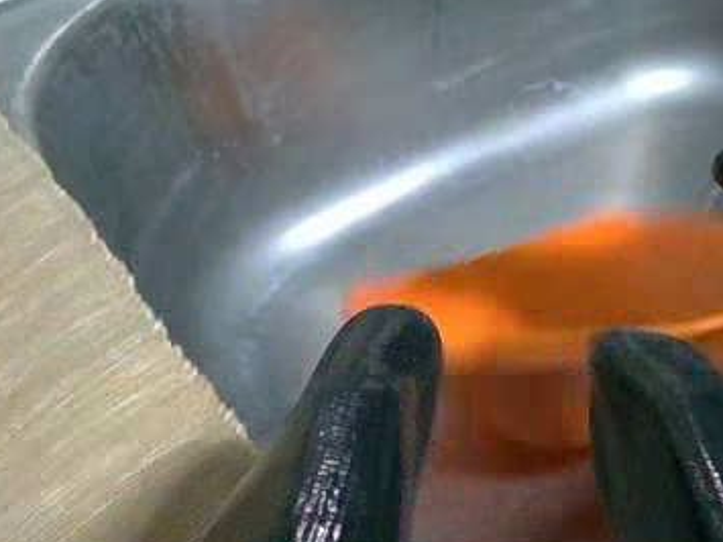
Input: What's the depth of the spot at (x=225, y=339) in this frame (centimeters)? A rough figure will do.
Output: 40 cm
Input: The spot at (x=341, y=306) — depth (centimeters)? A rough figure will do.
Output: 44 cm
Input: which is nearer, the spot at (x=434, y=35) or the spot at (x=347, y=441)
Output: the spot at (x=347, y=441)
